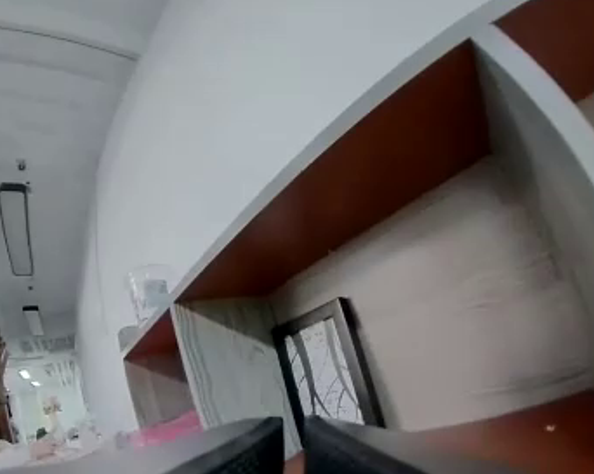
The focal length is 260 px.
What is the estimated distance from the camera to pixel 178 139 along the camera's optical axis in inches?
23.82

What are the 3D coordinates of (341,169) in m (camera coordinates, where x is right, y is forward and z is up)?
(0.026, 0.155, 0.040)

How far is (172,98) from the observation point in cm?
67.6

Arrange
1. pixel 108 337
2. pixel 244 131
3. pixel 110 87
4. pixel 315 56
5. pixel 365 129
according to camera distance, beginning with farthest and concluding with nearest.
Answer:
pixel 110 87 > pixel 108 337 > pixel 244 131 > pixel 315 56 > pixel 365 129

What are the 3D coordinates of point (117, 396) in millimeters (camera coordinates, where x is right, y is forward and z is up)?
(-917, 997, -765)

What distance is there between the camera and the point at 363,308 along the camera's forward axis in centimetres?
24.8

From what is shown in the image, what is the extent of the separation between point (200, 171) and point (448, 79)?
1.543ft

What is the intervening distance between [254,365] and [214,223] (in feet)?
0.85

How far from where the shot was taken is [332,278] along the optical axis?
27.9 centimetres

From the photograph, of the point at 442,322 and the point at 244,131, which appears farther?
the point at 244,131

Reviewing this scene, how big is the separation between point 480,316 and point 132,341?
0.45 meters

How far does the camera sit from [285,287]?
1.065ft

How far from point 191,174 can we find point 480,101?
20.17 inches

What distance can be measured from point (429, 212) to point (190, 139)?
51.9 centimetres

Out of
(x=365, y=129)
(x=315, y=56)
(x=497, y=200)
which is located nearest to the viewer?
(x=365, y=129)

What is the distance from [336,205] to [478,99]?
0.366 ft

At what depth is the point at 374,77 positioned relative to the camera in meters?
0.27

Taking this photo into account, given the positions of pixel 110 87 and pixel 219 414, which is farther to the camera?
pixel 110 87

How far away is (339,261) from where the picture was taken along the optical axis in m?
0.28

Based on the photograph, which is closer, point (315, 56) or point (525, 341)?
point (525, 341)

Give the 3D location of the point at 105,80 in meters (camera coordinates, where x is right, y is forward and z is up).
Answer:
(-1.113, 1.296, 0.984)

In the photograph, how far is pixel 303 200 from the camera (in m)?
0.17

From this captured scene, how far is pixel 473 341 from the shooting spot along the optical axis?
0.585 feet
